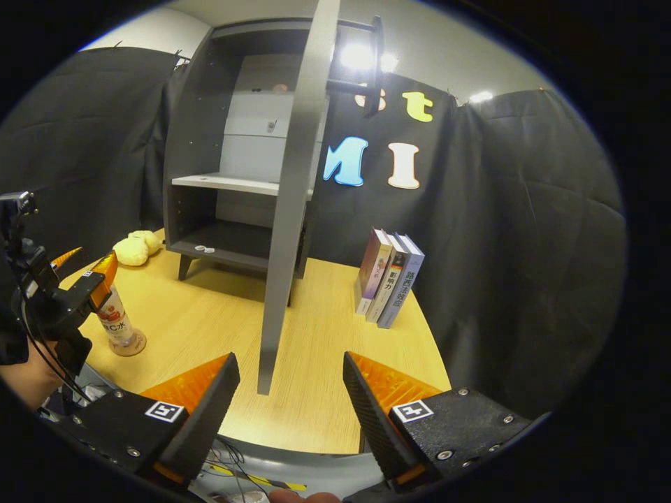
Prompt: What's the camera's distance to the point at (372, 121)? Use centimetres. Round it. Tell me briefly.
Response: The point at (372, 121) appears at a camera distance of 101 centimetres.

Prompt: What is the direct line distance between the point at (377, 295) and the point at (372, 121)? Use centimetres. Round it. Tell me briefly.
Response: Measured point to point, the point at (377, 295) and the point at (372, 121) are 101 centimetres apart.

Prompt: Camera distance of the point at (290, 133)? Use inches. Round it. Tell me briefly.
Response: The range from the camera to the point at (290, 133) is 4 inches.

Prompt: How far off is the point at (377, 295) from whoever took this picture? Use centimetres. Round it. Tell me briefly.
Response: From the lens, the point at (377, 295) is about 58 centimetres away.

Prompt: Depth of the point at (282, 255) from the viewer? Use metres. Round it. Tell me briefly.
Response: The distance between the lens and the point at (282, 255) is 0.12 metres.

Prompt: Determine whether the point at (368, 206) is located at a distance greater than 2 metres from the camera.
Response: no

